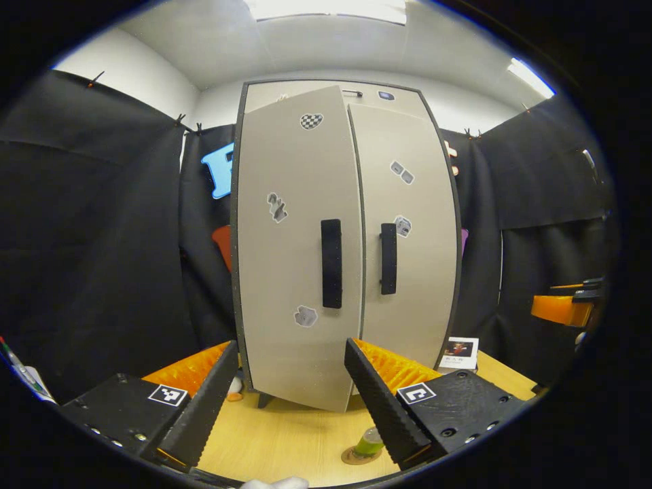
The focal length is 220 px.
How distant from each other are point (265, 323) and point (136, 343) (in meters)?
0.627

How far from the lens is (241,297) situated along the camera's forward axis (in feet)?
1.343

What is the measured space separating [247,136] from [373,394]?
20.10 inches

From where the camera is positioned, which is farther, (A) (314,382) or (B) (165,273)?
(B) (165,273)

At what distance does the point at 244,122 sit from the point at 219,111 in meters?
1.287

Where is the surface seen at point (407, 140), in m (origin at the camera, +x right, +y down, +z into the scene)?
(0.176, -0.242, 0.385)

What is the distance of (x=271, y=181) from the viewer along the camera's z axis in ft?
1.247

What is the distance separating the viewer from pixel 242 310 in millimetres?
410

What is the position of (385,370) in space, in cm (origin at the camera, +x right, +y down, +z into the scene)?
(3.6, 7.8, 10.0)

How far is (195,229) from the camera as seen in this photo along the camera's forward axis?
0.908 metres

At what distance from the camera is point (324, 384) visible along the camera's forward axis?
345 mm

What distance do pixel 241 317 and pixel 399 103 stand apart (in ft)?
2.328

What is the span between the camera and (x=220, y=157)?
0.924m

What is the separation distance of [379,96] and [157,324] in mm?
1171

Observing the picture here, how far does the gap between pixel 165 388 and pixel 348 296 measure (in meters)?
0.298

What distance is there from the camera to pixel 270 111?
0.380 m

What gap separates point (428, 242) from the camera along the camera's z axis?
1.309 ft

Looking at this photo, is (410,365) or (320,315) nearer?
(410,365)

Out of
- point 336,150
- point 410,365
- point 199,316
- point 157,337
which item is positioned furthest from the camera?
point 199,316

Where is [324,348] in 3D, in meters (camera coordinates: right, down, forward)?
(0.002, 0.206, 0.348)

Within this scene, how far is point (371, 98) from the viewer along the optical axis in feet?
1.423

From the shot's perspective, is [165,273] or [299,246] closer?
[299,246]

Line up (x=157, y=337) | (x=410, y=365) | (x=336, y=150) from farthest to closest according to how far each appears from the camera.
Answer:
(x=157, y=337) > (x=336, y=150) > (x=410, y=365)
